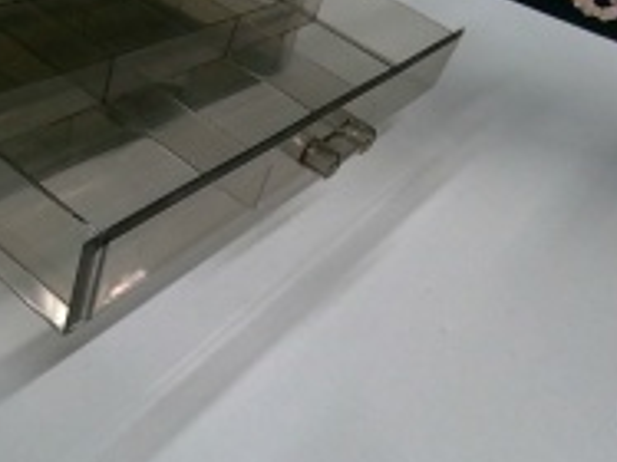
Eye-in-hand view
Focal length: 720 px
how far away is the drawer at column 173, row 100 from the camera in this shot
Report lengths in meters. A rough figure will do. 0.30m
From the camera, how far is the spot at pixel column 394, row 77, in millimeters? 270mm
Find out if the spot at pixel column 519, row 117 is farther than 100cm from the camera No
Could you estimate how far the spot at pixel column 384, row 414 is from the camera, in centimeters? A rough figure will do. 22cm
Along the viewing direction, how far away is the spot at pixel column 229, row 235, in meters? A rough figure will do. 0.26m
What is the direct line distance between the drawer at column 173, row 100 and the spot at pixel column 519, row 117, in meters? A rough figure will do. 0.21m
